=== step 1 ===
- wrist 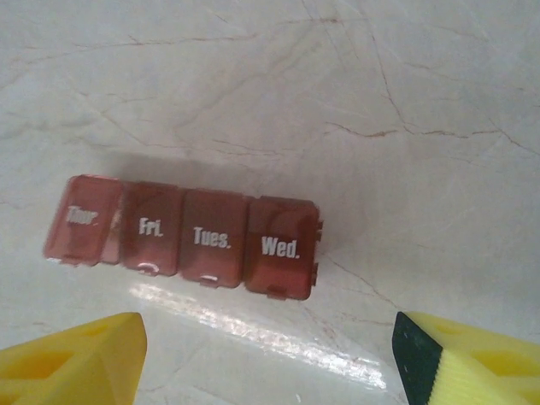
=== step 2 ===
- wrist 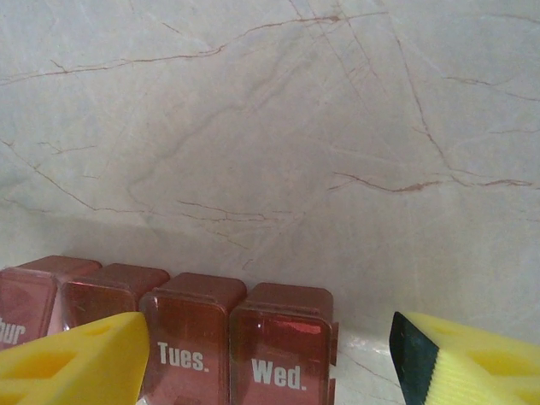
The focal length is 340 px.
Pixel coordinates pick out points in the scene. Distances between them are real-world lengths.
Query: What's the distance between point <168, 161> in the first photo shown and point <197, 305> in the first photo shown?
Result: Roughly 7.3 cm
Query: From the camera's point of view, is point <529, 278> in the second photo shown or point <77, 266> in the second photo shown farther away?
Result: Point <77, 266> in the second photo shown
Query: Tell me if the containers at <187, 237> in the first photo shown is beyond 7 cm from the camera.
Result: Yes
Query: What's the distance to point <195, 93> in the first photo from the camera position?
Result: Roughly 16.1 cm
